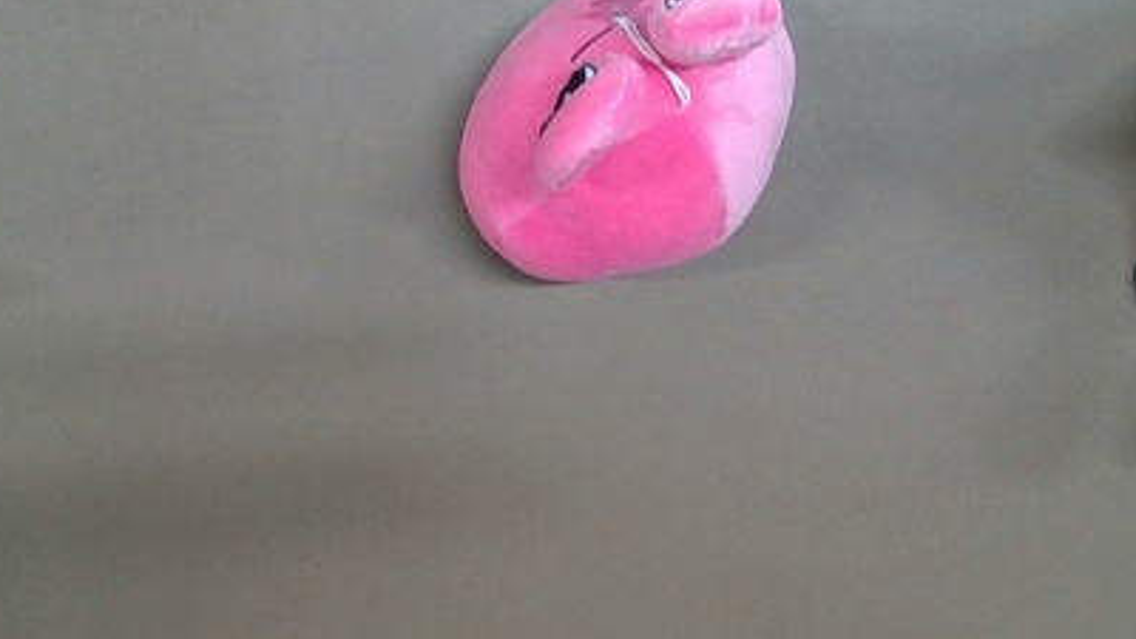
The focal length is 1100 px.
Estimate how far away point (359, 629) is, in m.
0.689
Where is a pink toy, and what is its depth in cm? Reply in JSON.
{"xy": [623, 132], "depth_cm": 50.2}
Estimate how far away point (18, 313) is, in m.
0.646
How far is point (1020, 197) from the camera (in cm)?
66.9
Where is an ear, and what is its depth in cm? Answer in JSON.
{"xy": [700, 26], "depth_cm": 46.6}
